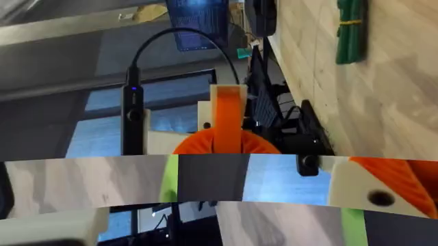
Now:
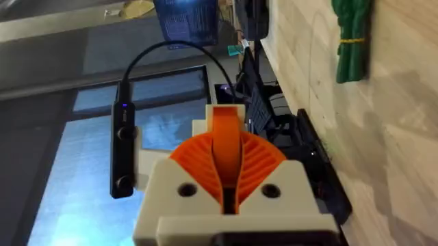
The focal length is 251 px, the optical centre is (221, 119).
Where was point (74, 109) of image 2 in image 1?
[86, 109]
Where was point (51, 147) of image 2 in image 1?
[62, 145]
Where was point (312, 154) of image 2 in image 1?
[314, 141]
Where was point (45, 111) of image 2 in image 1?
[58, 110]
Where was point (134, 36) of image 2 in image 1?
[146, 39]
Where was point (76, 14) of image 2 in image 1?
[91, 17]
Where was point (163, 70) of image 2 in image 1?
[173, 72]
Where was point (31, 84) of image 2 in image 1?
[46, 84]
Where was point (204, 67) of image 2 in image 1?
[213, 71]
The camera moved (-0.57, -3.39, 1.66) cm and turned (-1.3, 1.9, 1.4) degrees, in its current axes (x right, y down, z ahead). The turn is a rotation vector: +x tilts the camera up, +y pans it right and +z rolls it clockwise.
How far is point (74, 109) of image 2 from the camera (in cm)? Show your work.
Same point in image 1: (86, 109)
Lens distortion: small
Without the rotation = (86, 109) rotated by (1.3, -1.9, -1.4) degrees = (75, 107)
Shift in y = 107 - 109 = -2 px, too small to triangulate
Depth by eye ~ 308.8 cm
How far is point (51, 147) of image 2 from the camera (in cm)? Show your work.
Same point in image 1: (62, 145)
Lens distortion: small
Without the rotation = (62, 145) rotated by (1.3, -1.9, -1.4) degrees = (51, 144)
Shift in y = 144 - 147 = -3 px, too small to triangulate
Depth by eye ~ 274.5 cm
